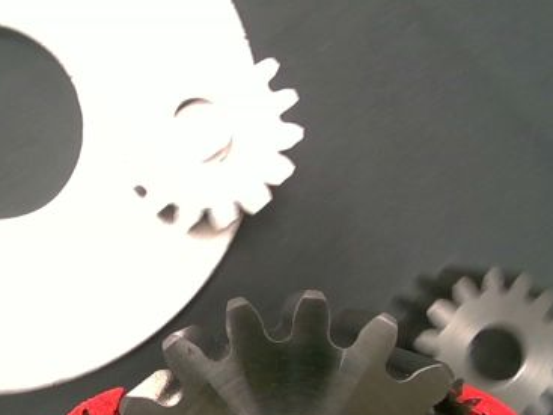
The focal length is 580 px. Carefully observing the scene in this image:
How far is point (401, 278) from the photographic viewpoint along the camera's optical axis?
167 millimetres

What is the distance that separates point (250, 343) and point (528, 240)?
125 millimetres

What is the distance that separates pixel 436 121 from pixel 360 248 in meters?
0.042

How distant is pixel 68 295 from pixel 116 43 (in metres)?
0.067

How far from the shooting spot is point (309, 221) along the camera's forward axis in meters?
0.164

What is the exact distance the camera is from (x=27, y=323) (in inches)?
5.78

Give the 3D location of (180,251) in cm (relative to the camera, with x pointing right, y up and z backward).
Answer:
(-2.6, -1.2, -15.1)

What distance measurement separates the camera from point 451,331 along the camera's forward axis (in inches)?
5.68

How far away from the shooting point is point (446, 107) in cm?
17.1

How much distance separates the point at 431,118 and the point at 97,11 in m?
0.096

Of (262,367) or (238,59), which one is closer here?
(262,367)

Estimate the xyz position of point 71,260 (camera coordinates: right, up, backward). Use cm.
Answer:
(-5.4, -1.4, -14.9)

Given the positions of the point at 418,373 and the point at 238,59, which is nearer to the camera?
the point at 418,373

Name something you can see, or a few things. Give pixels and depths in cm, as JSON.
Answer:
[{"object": "round silver plate", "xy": [92, 21], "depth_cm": 15.0}, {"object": "smaller gear", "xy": [493, 347], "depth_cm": 15.1}]

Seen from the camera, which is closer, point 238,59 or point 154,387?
point 154,387

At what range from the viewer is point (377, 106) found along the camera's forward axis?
0.168 metres

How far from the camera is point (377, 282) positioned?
0.166 meters

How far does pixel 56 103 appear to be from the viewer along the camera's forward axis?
0.500ft
